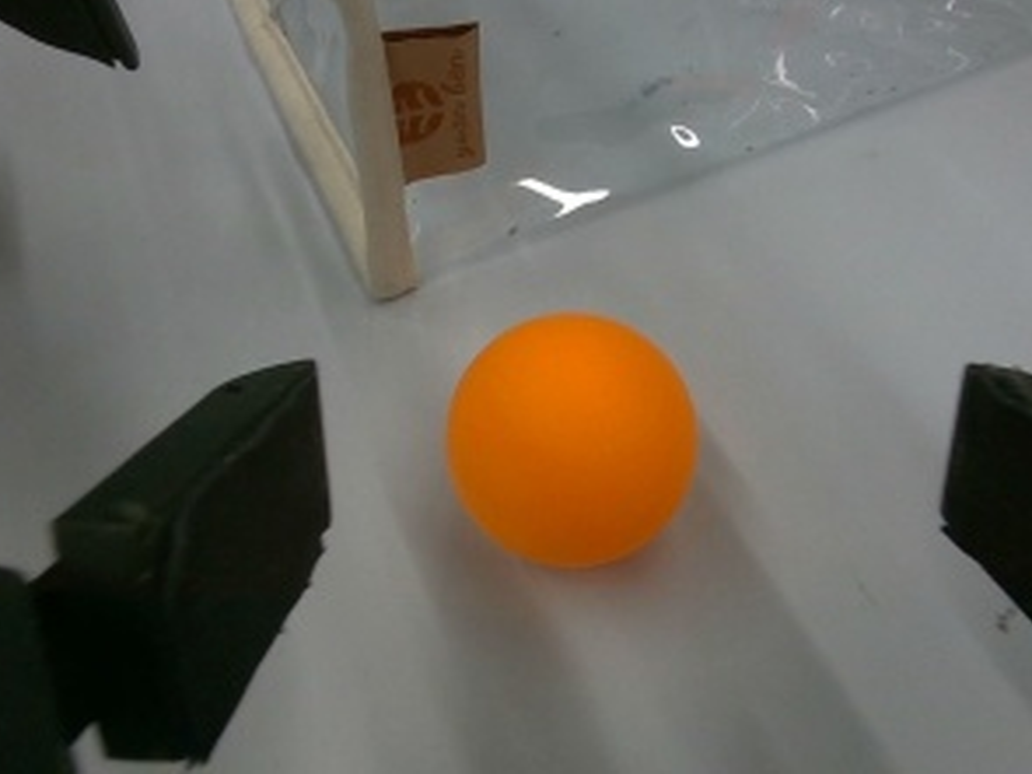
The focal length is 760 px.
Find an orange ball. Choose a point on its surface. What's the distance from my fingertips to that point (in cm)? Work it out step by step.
Where the fingertips would meet: at (632, 397), depth ≈ 11.2 cm
Orange ball: at (568, 443), depth ≈ 10.6 cm
Ahead = object depth - fingertip depth = 10.6 - 11.2 = -0.6 cm
Right of the fingertips ≈ -0.9 cm
Down from the fingertips ≈ 0.6 cm
Distance = sqrt(ahead^2 + right^2 + down^2) = sqrt((-0.6)^2 + (-0.9)^2 + 0.6^2) = 1.2 cm
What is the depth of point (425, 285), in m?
0.170
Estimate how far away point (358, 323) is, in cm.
16.4
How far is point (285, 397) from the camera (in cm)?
8.2
